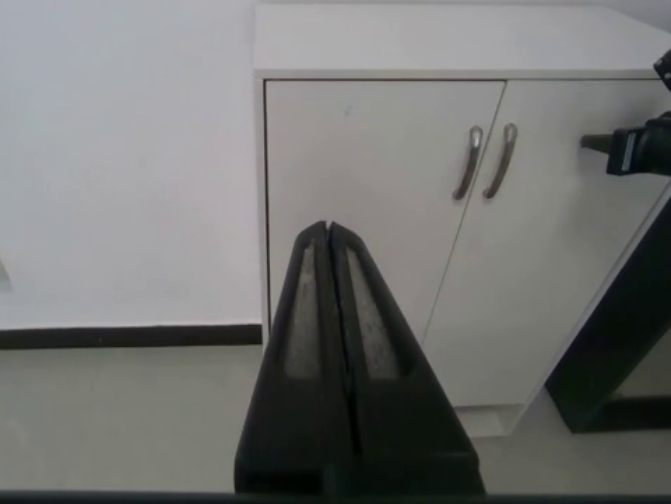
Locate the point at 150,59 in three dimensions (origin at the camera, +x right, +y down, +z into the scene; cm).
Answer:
(-25.2, -26.0, 59.8)

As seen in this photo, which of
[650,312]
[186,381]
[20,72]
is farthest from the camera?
[186,381]

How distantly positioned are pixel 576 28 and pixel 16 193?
81.9cm

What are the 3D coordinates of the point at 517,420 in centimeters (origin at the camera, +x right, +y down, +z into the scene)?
(32.5, 30.4, 85.1)

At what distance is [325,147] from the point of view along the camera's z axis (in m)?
0.434

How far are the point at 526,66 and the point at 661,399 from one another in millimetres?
775

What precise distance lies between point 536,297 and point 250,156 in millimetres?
451

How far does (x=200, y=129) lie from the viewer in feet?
2.198

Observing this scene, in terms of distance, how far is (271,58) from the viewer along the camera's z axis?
39.6 centimetres

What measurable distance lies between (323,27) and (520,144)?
0.776 ft

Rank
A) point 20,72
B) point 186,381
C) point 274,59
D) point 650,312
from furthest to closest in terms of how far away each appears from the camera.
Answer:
point 186,381, point 650,312, point 20,72, point 274,59

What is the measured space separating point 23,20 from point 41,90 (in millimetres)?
90

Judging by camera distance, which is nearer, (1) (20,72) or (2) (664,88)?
(2) (664,88)

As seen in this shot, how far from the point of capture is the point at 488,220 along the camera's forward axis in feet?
1.760

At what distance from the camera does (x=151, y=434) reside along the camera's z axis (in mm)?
829

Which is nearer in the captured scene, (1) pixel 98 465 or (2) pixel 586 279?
(2) pixel 586 279

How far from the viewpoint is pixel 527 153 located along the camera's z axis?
0.485 meters

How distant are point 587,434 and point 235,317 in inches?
29.01

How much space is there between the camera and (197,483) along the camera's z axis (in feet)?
2.546

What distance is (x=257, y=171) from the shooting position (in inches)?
16.99

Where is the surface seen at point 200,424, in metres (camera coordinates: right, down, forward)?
(-0.261, 0.333, 0.852)

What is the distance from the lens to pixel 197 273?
0.854 meters

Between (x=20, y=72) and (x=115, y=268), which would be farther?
(x=115, y=268)
